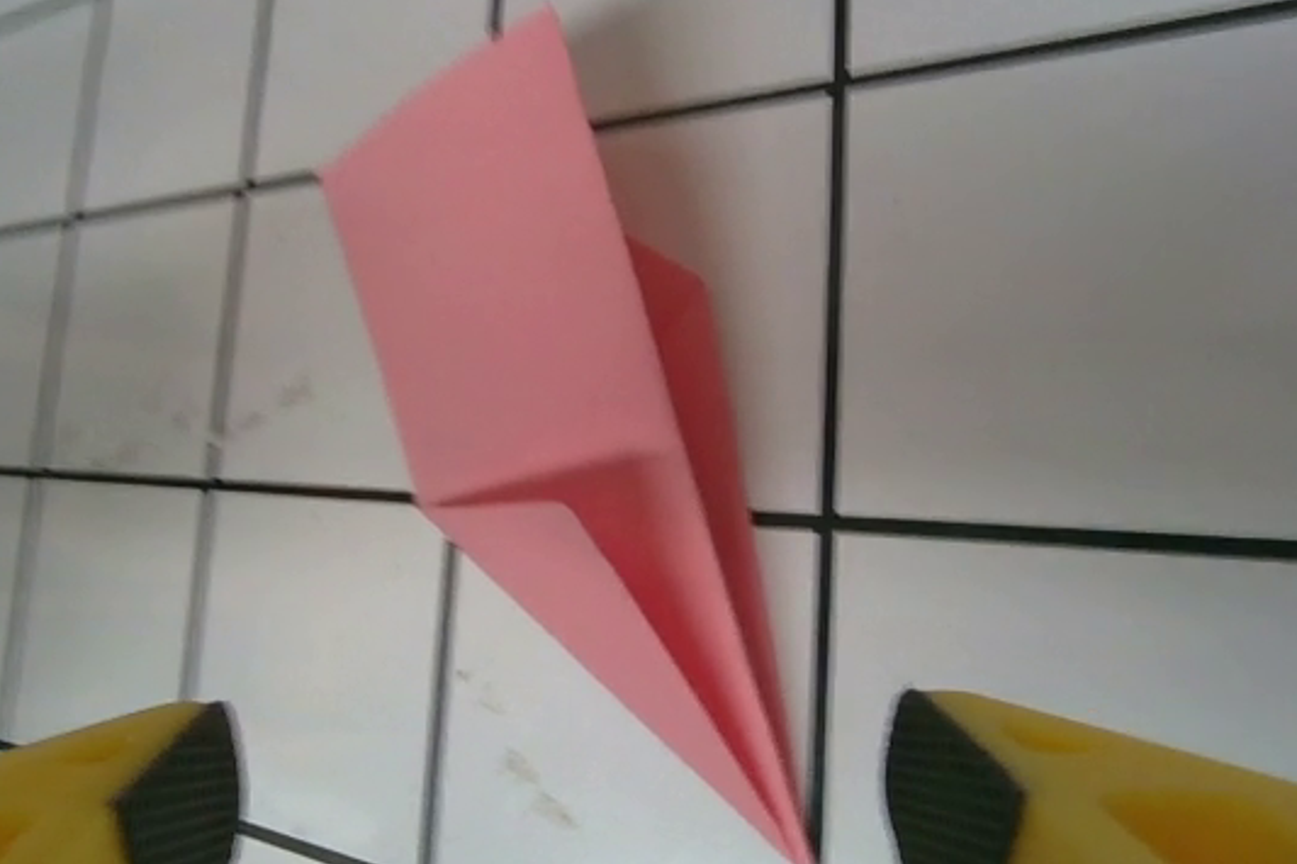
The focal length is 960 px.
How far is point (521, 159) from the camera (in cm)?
21.8
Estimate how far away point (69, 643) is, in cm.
34.0
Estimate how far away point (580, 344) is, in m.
0.21
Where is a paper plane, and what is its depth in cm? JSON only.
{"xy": [497, 337], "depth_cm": 23.1}
